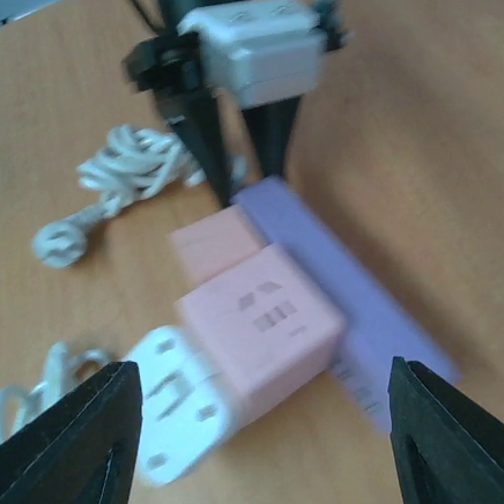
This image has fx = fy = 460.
(1) For the purple power strip to be deleted by the crop, which half of the frame should be trimmed off, left or right?
Solution: right
(2) If the photo were cut along a vertical line running between the pink socket cube located at (260, 319) and the purple power strip, which piece would hold the purple power strip, the left or right one?
Solution: right
